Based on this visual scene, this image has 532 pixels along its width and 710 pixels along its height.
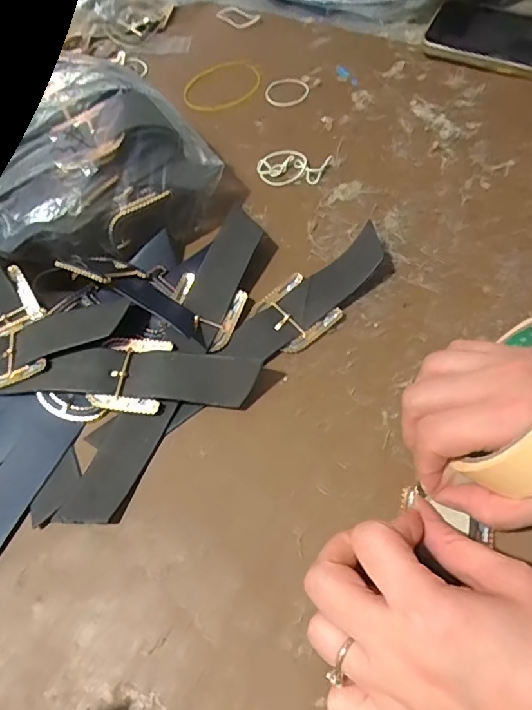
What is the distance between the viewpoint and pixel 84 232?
34.5 centimetres

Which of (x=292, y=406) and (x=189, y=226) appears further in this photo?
(x=189, y=226)

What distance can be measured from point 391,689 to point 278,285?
9.36 inches

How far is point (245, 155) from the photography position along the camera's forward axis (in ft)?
1.398

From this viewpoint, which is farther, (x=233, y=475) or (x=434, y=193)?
(x=434, y=193)

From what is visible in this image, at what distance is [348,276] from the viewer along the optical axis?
34.3 centimetres

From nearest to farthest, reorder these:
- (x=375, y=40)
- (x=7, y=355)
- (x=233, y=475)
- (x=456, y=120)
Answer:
(x=233, y=475)
(x=7, y=355)
(x=456, y=120)
(x=375, y=40)

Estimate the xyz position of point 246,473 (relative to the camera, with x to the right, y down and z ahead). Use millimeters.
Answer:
(-11, 68, 290)

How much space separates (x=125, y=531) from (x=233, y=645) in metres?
0.083

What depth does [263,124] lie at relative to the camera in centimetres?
44.5

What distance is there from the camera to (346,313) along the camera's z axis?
0.339 meters

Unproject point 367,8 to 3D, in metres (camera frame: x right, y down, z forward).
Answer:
(0.100, -0.343, 0.499)

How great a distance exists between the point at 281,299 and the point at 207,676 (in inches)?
8.72

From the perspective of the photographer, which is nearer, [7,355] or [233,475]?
[233,475]

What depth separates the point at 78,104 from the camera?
1.163 feet

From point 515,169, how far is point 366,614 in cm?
34.6

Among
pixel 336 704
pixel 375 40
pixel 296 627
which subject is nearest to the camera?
pixel 336 704

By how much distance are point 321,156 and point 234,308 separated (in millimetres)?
163

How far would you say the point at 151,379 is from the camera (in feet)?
1.028

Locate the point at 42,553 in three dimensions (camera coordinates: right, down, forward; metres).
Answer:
(-0.124, 0.109, 0.279)

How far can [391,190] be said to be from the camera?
0.389 meters

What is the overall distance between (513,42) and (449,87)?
125 millimetres

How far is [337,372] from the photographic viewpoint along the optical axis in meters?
0.318
